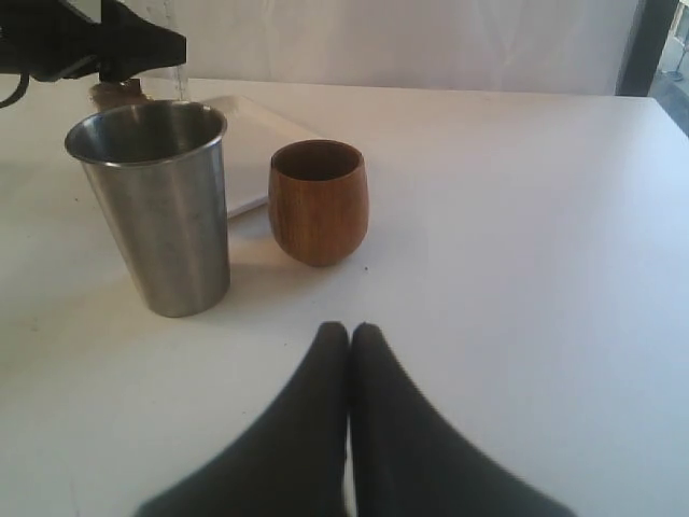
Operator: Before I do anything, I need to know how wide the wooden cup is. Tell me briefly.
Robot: 6.9 cm, roughly.
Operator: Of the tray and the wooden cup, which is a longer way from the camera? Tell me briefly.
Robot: The tray is farther.
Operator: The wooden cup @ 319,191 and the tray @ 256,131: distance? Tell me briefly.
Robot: Looks like 28.2 cm.
